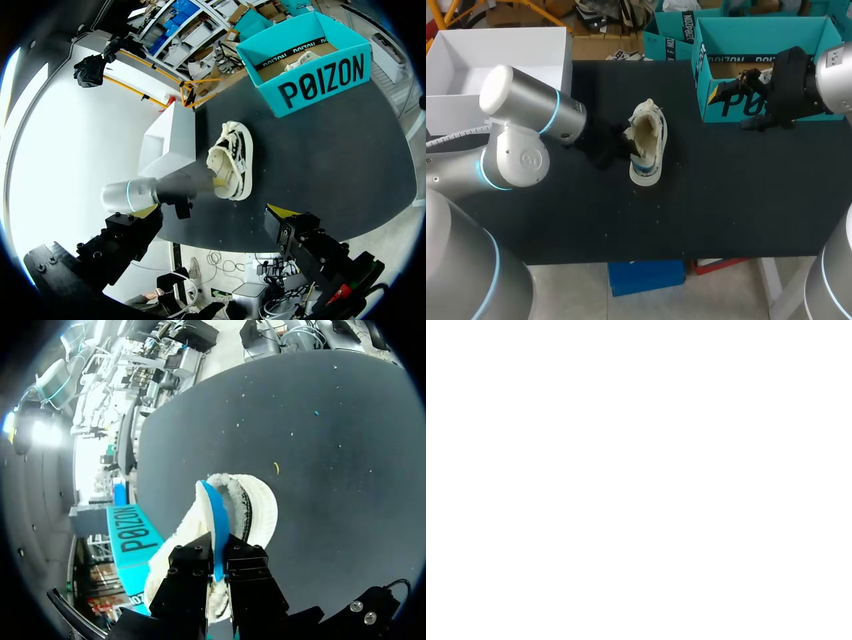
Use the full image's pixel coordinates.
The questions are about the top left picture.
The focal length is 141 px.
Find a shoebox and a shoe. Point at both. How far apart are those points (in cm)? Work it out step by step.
Shoebox: at (319, 74), depth ≈ 22.4 cm
Shoe: at (236, 161), depth ≈ 38.0 cm
Difference in the image plane ≈ 29.2 cm
Depth difference = 38.0 - 22.4 = 15.6 cm
Straight-line distance = sqrt(difference in the image plane^2 + depth difference^2) = sqrt(29.2^2 + 15.6^2) = 33.1 cm
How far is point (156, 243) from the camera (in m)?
1.45
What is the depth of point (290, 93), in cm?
29.9
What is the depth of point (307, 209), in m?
0.28
